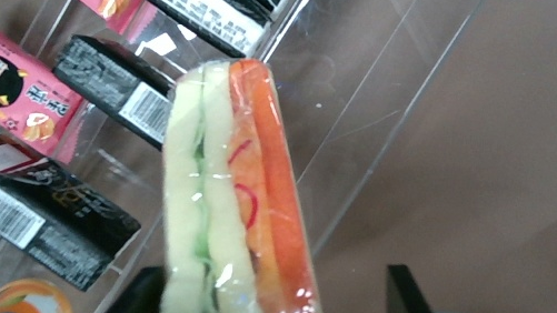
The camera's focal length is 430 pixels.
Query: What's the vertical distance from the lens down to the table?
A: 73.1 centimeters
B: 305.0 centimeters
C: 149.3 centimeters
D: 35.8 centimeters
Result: D
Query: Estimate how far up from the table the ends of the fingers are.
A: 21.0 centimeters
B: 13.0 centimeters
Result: A
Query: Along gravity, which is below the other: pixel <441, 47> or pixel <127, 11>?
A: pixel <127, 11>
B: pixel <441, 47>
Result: B
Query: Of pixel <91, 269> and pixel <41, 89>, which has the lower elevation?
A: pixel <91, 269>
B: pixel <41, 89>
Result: B
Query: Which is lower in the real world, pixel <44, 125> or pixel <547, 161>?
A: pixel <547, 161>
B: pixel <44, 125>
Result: A
